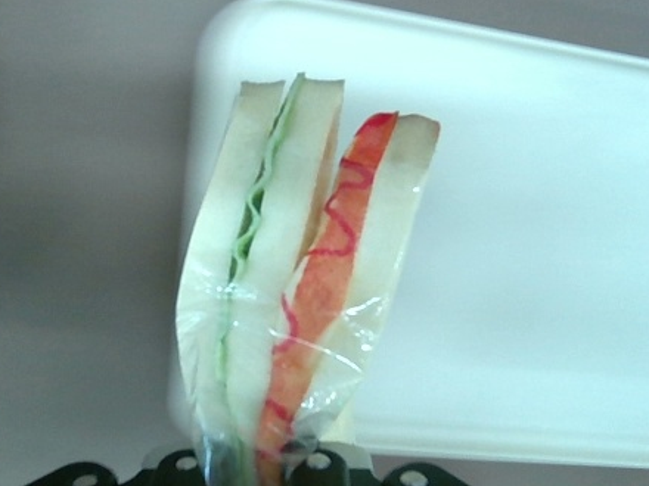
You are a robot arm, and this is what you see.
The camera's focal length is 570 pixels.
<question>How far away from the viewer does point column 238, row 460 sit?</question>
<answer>Depth: 13.3 centimetres.</answer>
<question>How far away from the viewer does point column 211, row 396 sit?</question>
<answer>Depth: 13.6 centimetres.</answer>
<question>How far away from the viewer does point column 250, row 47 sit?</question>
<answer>Depth: 27.6 centimetres.</answer>
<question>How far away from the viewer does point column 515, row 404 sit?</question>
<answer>Depth: 38.4 centimetres.</answer>
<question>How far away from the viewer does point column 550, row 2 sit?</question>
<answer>Depth: 28.5 centimetres.</answer>
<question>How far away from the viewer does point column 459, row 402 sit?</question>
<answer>Depth: 37.9 centimetres.</answer>
